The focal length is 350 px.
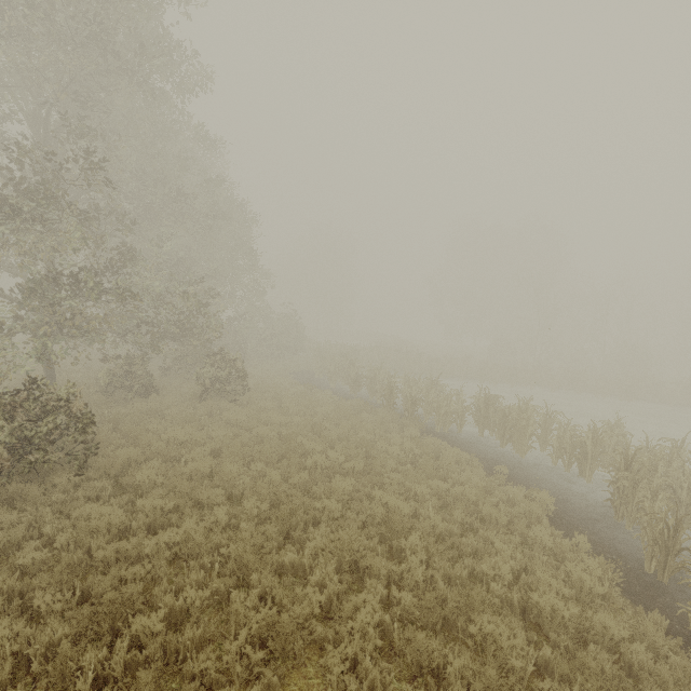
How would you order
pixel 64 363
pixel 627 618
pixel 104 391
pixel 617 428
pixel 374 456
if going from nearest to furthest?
pixel 627 618 → pixel 374 456 → pixel 617 428 → pixel 104 391 → pixel 64 363

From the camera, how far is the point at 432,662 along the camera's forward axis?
438 cm

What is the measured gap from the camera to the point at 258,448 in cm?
1027

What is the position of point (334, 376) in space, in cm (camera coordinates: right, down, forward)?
(-67, 183, 2053)

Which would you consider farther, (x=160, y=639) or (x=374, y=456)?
(x=374, y=456)

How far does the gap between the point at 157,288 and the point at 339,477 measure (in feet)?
31.3

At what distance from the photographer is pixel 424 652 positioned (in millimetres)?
4480

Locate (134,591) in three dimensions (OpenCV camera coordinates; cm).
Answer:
(-311, 362, 510)

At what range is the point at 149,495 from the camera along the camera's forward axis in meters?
7.40

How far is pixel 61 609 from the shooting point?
4.69 m

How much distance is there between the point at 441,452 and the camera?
11984 mm

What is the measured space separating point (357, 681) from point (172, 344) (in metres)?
21.2

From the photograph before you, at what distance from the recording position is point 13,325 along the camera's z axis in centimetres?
1072

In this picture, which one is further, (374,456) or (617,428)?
(617,428)

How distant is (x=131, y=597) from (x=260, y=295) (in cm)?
2221

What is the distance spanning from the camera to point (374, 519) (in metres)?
7.33

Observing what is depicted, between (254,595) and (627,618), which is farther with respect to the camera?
(627,618)

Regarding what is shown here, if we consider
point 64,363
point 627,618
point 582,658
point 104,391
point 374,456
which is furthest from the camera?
point 64,363

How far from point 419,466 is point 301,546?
4.23m

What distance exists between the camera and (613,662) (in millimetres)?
4969
